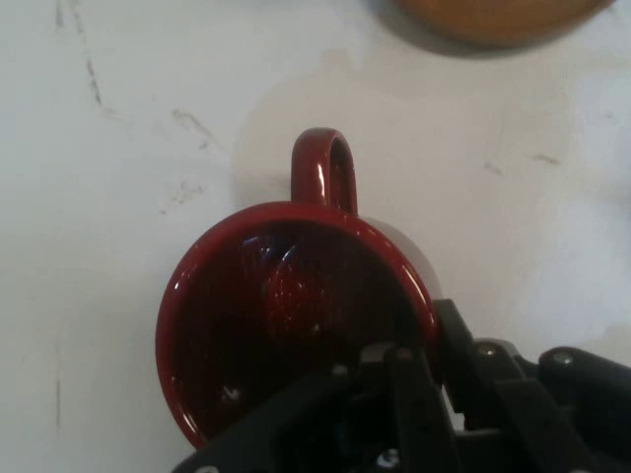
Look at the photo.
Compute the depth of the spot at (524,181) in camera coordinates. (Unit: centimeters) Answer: about 28.7cm
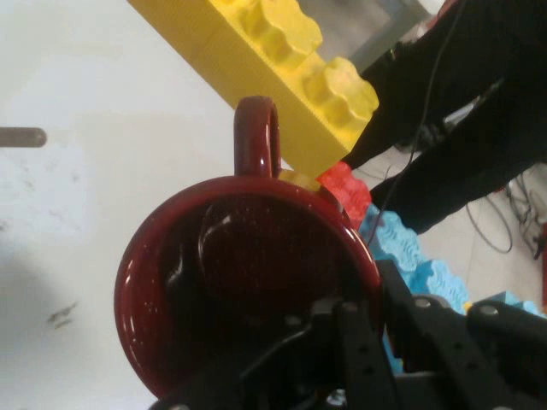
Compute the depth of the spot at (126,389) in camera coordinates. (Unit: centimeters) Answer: about 38.4cm
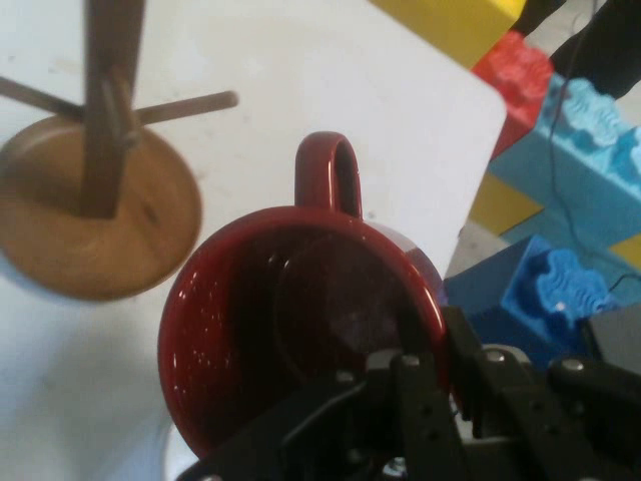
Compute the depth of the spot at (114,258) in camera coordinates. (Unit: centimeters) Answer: about 44.0cm
